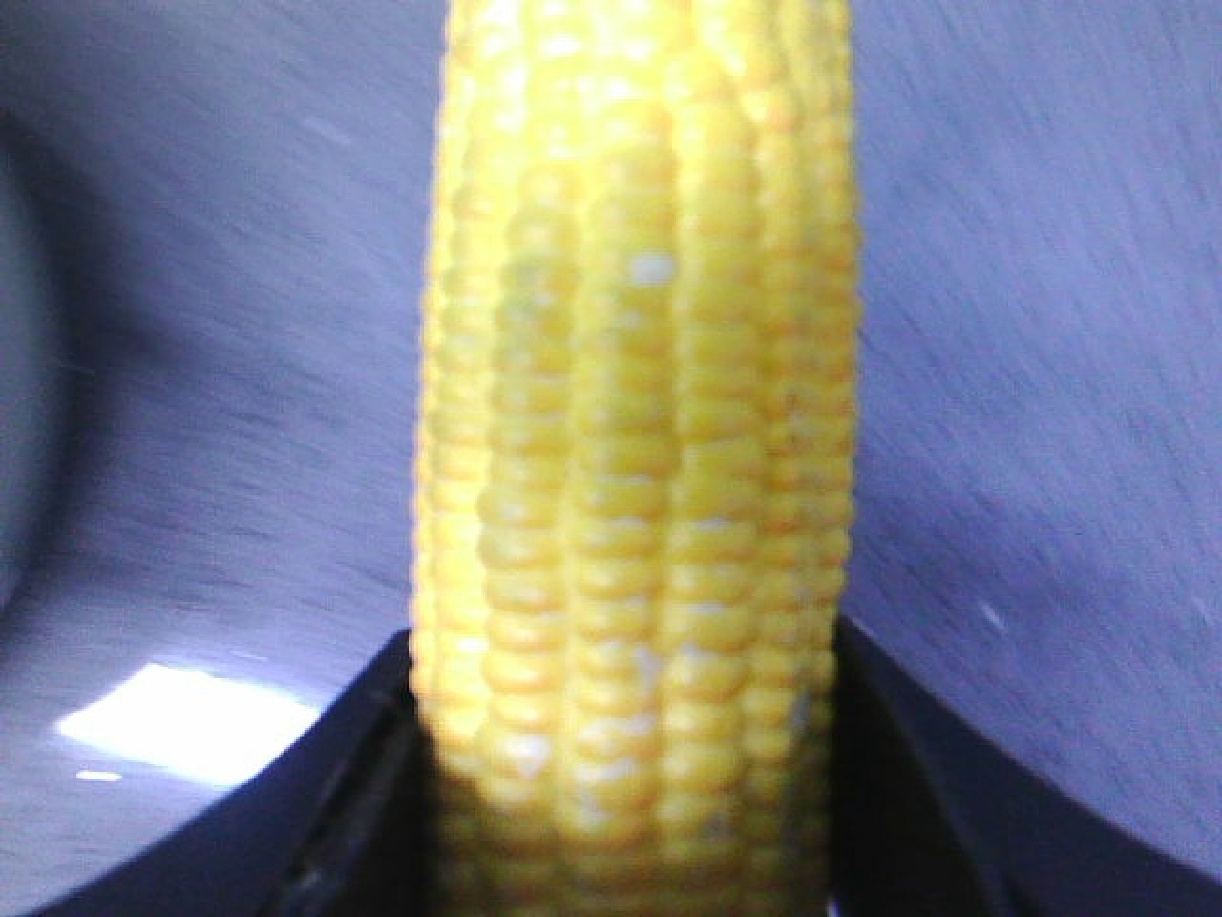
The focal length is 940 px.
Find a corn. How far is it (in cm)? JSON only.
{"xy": [634, 447], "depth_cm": 7.8}
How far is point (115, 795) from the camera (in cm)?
26.6
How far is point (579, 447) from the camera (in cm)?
7.9
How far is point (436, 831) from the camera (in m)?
0.07
